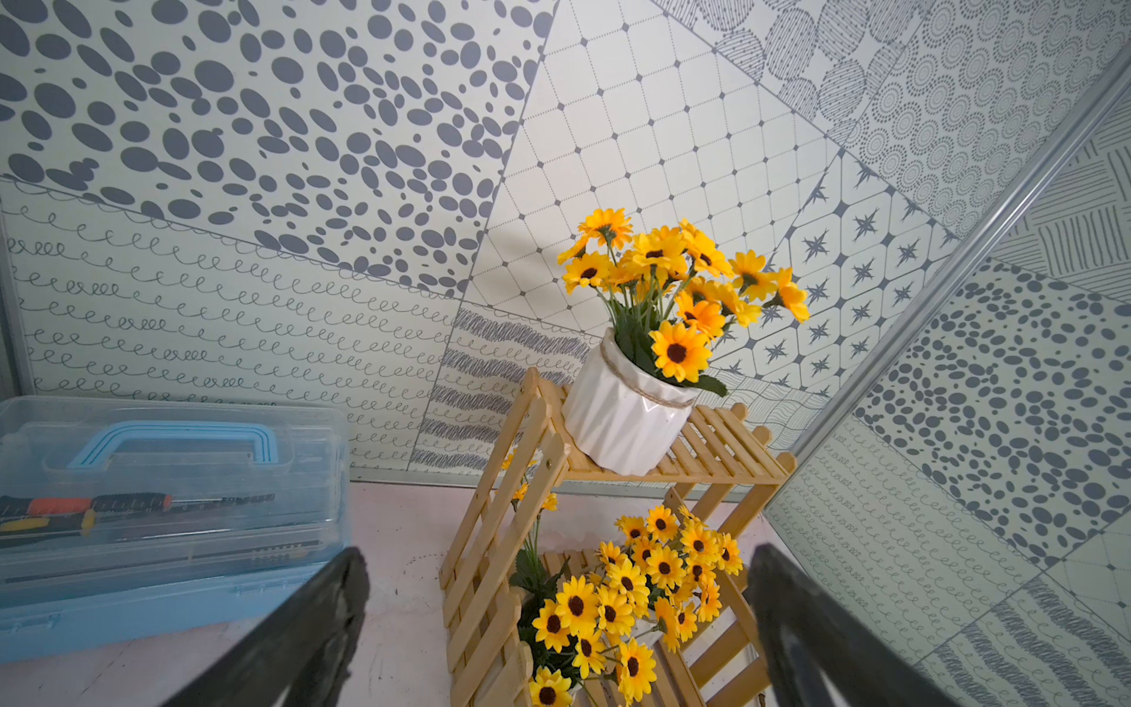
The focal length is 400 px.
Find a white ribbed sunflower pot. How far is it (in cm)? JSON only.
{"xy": [626, 413], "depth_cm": 28.4}
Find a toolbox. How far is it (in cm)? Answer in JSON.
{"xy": [174, 509], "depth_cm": 33.3}
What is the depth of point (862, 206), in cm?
58.9
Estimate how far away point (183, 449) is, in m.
0.346
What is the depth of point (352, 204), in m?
0.396
